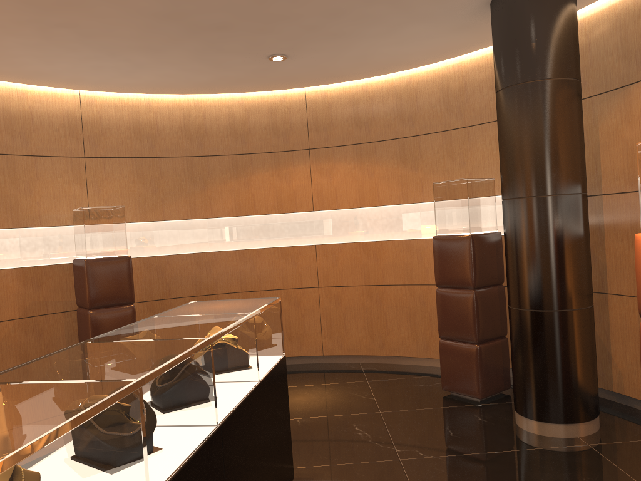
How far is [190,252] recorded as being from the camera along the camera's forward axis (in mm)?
6617

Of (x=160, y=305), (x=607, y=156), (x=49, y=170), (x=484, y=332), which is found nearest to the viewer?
(x=607, y=156)

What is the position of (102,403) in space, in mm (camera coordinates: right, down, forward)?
(-582, 435, 1485)

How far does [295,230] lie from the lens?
672 centimetres

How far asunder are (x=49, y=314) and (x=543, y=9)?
5.41 m

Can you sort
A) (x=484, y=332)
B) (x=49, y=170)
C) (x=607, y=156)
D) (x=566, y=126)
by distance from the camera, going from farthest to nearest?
(x=49, y=170) > (x=484, y=332) > (x=607, y=156) > (x=566, y=126)

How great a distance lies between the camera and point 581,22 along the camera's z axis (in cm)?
472

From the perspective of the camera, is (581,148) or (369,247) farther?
(369,247)

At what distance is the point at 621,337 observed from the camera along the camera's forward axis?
15.0 ft

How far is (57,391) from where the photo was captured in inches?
63.9

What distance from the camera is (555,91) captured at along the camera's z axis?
398cm

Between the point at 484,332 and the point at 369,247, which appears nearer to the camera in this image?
the point at 484,332

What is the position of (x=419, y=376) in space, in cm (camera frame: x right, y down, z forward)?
(105, 145, 590)

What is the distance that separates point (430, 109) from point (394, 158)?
26.4 inches

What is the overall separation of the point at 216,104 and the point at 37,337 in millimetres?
3260

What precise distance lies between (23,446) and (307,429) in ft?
11.8

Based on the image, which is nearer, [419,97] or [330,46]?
[330,46]

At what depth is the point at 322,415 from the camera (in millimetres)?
4888

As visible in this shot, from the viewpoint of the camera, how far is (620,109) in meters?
4.42

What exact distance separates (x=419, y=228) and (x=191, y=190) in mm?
2719

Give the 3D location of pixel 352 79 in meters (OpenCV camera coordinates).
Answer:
(0.37, -1.83, 6.32)

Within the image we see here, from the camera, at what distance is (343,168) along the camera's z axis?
6.57 m

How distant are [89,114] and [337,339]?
3.81m
